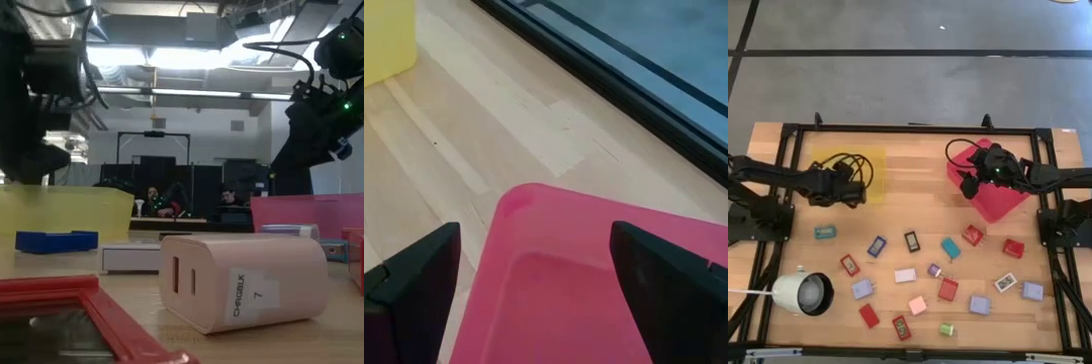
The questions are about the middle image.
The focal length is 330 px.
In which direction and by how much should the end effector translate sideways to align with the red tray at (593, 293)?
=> 0.043 meters right
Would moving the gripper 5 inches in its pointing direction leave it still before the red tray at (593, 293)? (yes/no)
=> no
